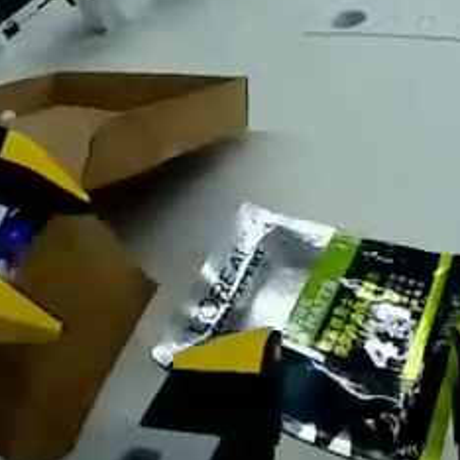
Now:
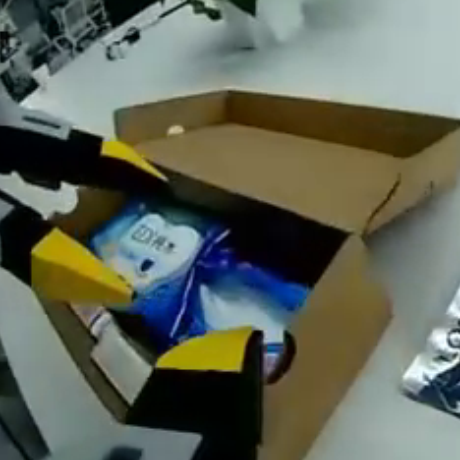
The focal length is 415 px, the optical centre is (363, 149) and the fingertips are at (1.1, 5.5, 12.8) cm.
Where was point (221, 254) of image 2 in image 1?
[12, 228]
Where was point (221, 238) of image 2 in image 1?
[15, 213]
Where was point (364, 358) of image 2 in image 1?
[128, 331]
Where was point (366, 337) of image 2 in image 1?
[126, 308]
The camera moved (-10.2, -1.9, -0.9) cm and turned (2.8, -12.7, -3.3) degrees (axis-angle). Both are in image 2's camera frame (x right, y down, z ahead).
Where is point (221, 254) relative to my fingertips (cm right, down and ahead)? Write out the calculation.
Same point in image 1: (12, 228)
Lens distortion: too large to triangulate
Estimated depth ≈ 27.0 cm
Right of the camera ≈ -9.9 cm
Down from the camera ≈ 7.3 cm
From the fingertips = (right, down, depth) - fingertips = (-9.9, 7.3, 27.0) - (1.1, 5.5, 12.8) = (-11.0, 1.8, 14.2) cm
Is that point where the fingertips would close? no
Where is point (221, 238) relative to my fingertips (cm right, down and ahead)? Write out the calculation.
Same point in image 1: (15, 213)
Lens distortion: too large to triangulate
Estimated depth ≈ 27.9 cm
Right of the camera ≈ -10.2 cm
Down from the camera ≈ 6.4 cm
From the fingertips = (right, down, depth) - fingertips = (-10.2, 6.4, 27.9) - (1.1, 5.5, 12.8) = (-11.3, 0.9, 15.1) cm
Is that point where the fingertips would close? no
